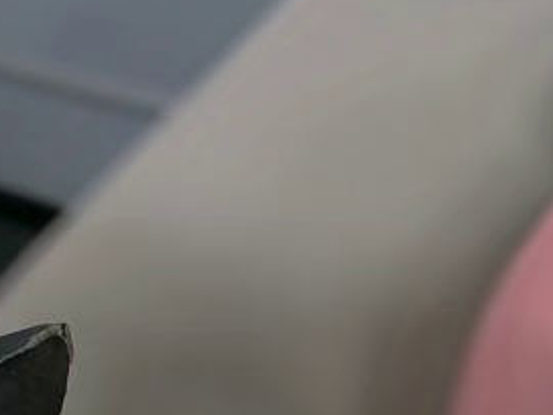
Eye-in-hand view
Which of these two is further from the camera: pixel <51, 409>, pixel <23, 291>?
pixel <23, 291>
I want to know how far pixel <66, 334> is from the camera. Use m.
0.104 meters
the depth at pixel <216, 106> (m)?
0.261 meters
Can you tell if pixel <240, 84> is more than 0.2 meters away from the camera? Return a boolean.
true
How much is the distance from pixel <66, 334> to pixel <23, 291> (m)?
0.109 meters
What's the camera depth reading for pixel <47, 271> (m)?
0.211 meters
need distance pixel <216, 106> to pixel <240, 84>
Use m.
0.014 meters
